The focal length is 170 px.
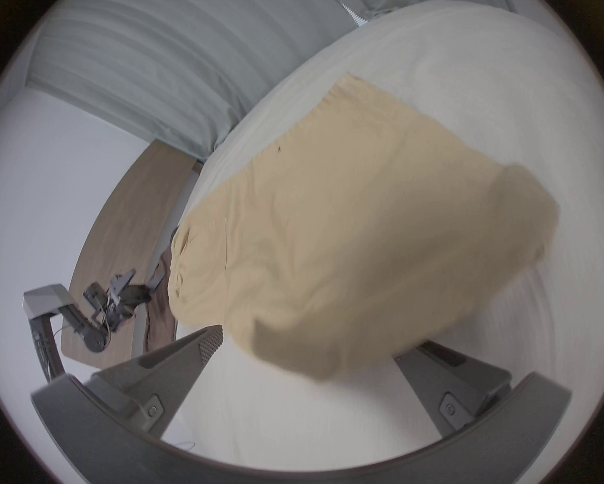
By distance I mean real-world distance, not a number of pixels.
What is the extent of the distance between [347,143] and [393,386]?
0.191m

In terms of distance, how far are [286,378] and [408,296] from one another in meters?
0.105

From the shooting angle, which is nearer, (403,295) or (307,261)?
(403,295)

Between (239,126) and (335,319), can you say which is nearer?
(335,319)

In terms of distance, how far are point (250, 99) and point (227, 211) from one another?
1070mm

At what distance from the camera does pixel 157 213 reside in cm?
82.5

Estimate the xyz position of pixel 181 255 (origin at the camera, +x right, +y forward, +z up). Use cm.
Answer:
(-26.5, 32.1, -2.8)

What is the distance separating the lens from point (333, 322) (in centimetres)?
10.2

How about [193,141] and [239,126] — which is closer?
[239,126]

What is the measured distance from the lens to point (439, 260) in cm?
7.2

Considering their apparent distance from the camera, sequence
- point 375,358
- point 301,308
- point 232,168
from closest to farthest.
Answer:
point 375,358 → point 301,308 → point 232,168

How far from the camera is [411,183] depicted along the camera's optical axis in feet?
0.312

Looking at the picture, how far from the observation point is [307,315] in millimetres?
115

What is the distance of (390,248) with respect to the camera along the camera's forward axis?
0.307 ft

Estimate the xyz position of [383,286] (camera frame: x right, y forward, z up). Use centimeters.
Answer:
(4.7, 8.9, -2.5)

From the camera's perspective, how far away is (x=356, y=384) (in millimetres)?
77

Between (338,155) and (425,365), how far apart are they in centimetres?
16.7

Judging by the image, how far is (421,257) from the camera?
8.0 centimetres

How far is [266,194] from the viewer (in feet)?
0.689

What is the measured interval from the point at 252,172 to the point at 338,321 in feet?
0.745

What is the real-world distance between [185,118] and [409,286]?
147.2 centimetres

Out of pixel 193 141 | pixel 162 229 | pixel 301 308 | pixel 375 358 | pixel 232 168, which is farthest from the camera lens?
pixel 193 141

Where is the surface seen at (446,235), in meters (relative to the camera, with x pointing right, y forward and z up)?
(0.077, 0.073, 0.004)
